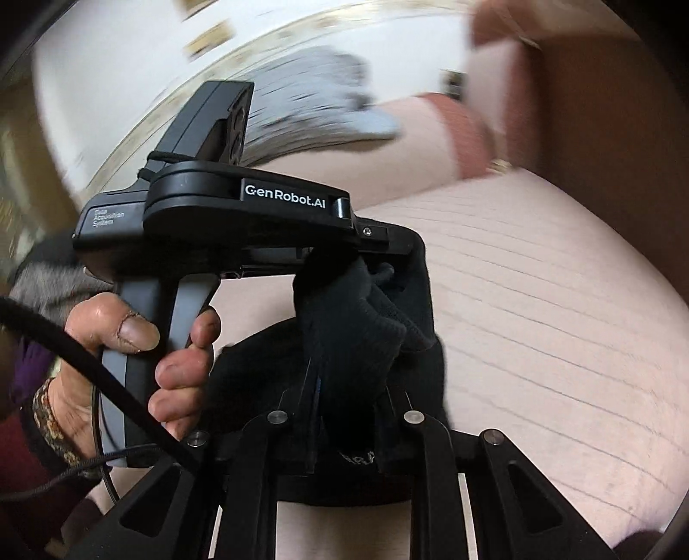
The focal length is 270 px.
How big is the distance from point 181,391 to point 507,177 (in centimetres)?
66.7

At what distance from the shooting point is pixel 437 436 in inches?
2.68

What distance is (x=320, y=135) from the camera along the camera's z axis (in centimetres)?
49.8

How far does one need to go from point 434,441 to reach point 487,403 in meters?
0.155

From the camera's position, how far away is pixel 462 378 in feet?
0.680

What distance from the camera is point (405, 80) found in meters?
0.598

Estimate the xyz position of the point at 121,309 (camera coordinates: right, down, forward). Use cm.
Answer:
(-10.6, 0.7, 9.6)

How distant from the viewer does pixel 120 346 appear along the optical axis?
0.095 meters

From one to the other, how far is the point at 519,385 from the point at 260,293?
38.9cm

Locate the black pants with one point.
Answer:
(353,319)

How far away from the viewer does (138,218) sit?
0.267ft

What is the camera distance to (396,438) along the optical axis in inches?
2.96

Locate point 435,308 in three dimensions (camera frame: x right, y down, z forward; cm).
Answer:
(10.7, 1.4, 28.1)

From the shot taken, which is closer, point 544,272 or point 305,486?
point 305,486

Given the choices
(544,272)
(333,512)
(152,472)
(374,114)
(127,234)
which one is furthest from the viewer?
(374,114)

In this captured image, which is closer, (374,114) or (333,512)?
(333,512)

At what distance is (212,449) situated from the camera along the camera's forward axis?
2.64 inches

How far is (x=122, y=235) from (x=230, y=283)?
437mm
